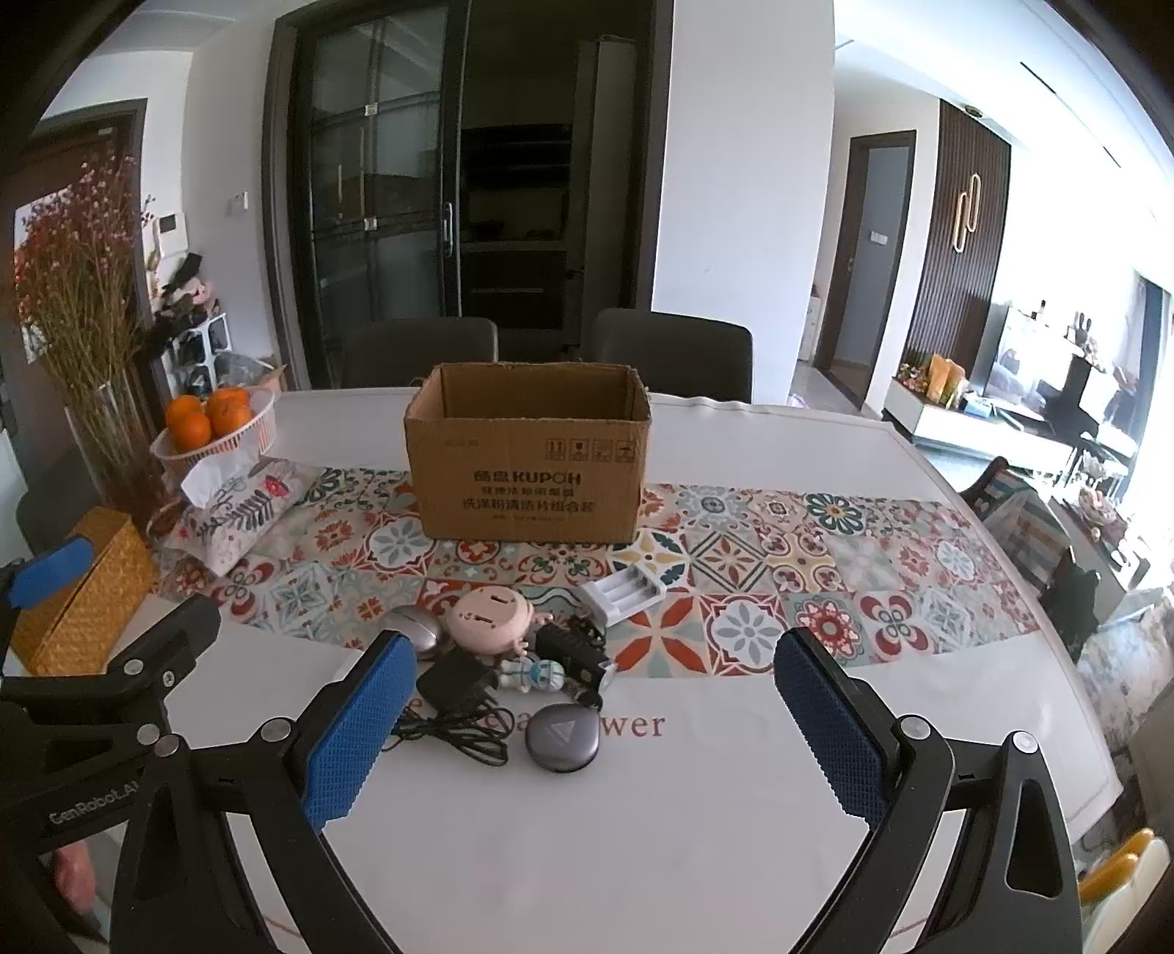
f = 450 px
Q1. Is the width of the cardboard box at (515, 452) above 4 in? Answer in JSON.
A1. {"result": true}

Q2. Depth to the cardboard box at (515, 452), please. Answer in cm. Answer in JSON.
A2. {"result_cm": 40.5}

